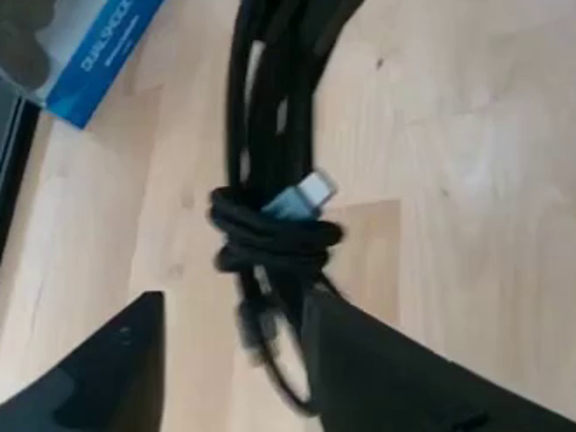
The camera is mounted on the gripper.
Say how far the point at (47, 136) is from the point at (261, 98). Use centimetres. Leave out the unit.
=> 42.6
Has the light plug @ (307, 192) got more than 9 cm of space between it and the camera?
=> Yes.
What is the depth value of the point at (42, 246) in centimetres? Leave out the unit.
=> 44.7
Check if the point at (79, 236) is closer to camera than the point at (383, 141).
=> No.
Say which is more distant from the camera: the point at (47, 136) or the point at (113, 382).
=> point at (47, 136)
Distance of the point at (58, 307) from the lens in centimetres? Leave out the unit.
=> 41.1
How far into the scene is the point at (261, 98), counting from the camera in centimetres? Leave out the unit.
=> 13.6
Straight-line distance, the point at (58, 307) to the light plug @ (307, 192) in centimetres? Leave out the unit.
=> 33.2
